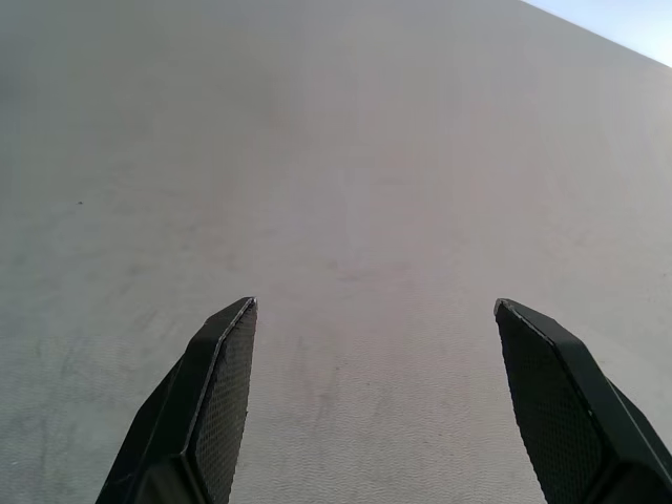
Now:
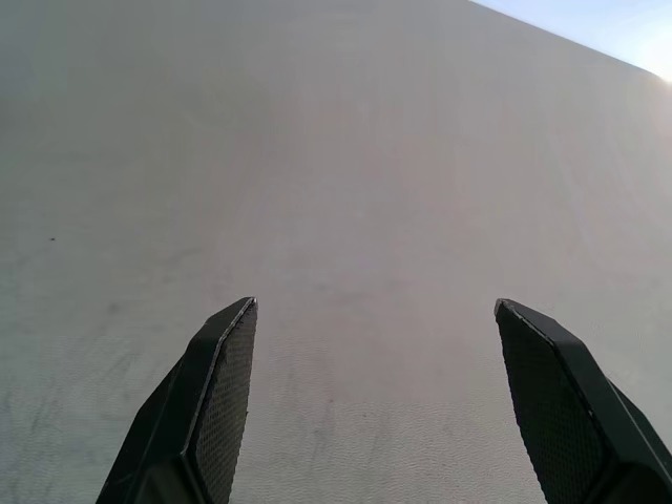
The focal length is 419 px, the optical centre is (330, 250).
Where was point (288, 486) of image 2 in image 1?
[291, 444]
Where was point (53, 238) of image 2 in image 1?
[78, 203]
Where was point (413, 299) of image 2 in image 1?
[420, 280]
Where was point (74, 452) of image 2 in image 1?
[95, 398]
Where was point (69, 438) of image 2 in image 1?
[91, 386]
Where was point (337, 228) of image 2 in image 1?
[350, 208]
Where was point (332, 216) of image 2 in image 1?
[345, 196]
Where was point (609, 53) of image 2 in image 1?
[637, 46]
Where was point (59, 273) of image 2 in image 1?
[83, 235]
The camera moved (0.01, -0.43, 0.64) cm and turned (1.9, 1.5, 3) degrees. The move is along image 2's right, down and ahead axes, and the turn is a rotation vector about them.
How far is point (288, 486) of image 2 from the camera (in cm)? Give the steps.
In image 1: (291, 444)
Lens distortion: small
Without the rotation = (291, 444) rotated by (-1.9, -1.5, -3) degrees = (290, 464)
Shift in y = 464 − 486 = -22 px
Pixels from centre = 464 − 250 = 214 px
Depth = (focal length × move down − pixels from centre × move ahead) ÷ shift = (419 × (-0.43) − 214 × 0.64) ÷ (-22) = (-180.17 − 136.96) ÷ (-22) = -317.13 ÷ (-22) = 14.4 cm
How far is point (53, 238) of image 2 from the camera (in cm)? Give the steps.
In image 1: (78, 203)
Lens distortion: small
Without the rotation = (78, 203) rotated by (-1.9, -1.5, -3) degrees = (62, 230)
Shift in x = 62 − 53 = 9 px, too small to triangulate
Estimated depth ≈ 18.4 cm
